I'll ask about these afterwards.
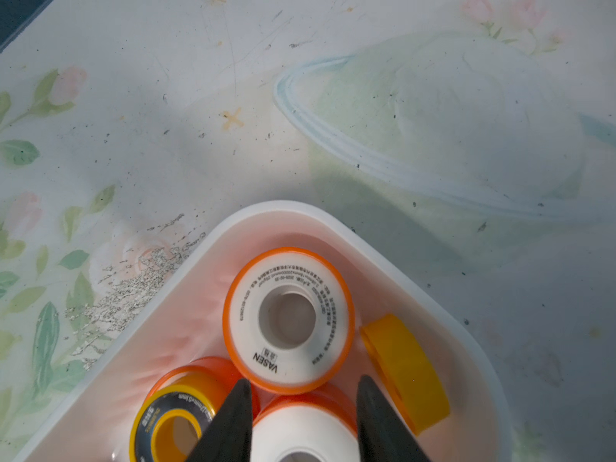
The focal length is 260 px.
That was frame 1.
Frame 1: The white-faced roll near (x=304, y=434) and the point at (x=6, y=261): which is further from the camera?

point at (x=6, y=261)

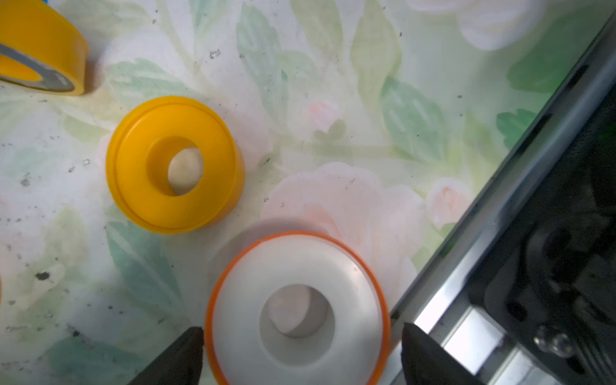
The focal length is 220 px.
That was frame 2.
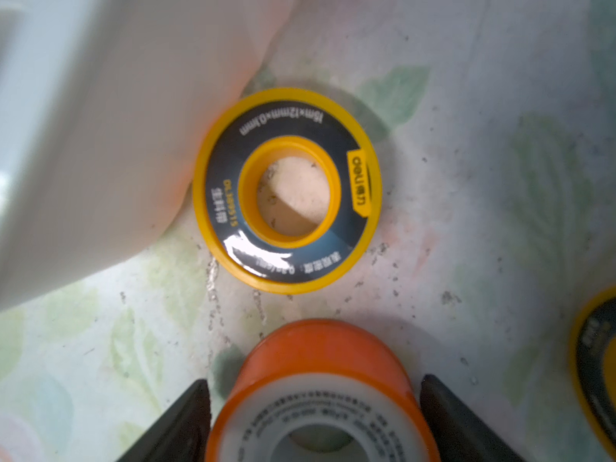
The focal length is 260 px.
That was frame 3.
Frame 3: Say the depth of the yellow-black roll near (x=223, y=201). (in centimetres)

7.5

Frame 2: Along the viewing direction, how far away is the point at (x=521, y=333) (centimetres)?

10.0

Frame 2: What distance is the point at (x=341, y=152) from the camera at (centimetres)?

11.3

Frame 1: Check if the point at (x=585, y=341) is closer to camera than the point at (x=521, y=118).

yes

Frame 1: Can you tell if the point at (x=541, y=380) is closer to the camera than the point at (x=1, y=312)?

yes

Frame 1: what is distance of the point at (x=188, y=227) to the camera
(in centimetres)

21.5

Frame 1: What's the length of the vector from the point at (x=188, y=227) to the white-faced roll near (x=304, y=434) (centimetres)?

16.5

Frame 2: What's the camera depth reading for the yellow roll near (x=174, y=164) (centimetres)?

11.1

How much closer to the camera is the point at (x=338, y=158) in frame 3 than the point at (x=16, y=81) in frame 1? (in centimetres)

20.7

